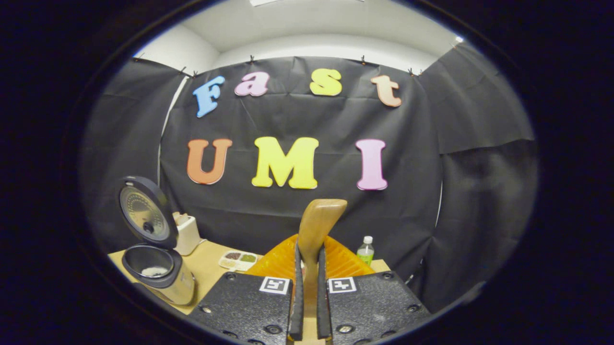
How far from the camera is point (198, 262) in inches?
16.92

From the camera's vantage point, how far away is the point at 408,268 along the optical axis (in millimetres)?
679

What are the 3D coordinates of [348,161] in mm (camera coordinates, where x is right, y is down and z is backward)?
(214, -86, -777)

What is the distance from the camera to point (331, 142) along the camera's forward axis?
79.3cm

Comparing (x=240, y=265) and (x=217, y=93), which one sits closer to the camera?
(x=240, y=265)

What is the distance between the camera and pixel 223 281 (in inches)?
2.10

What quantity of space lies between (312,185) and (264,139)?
0.38m

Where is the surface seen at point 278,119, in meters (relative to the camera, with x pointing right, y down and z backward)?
(-0.162, -0.360, -0.790)

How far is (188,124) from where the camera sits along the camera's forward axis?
74.2 cm

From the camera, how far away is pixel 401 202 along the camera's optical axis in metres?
0.72

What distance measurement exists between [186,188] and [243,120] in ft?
1.90

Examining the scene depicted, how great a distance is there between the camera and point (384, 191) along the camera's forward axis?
2.437 feet

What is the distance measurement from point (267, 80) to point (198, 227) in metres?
1.11

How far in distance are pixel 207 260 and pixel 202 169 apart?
569 mm

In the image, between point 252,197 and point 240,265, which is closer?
point 240,265

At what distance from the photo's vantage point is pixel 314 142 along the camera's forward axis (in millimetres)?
799

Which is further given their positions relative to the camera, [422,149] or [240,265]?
[422,149]

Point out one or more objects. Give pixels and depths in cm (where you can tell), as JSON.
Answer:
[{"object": "wooden spoon", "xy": [319, 223], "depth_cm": 10.0}, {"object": "green bottle", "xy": [365, 249], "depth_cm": 44.1}, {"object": "cooker", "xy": [154, 270]}, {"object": "white box", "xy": [185, 233], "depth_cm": 46.9}]
